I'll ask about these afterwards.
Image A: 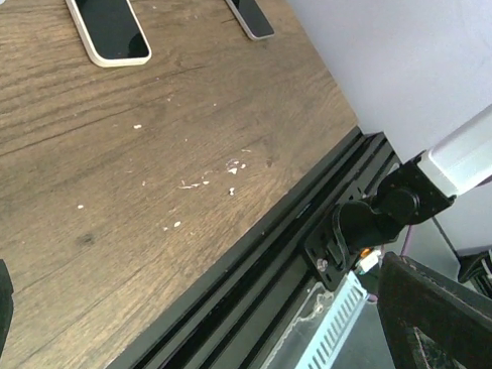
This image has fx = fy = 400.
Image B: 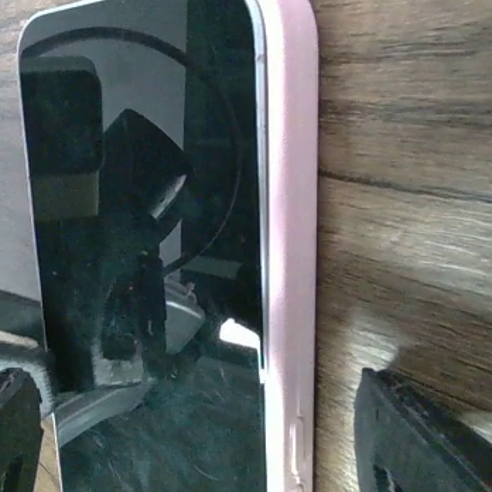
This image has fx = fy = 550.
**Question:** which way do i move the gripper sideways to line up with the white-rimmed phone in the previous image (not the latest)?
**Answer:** left

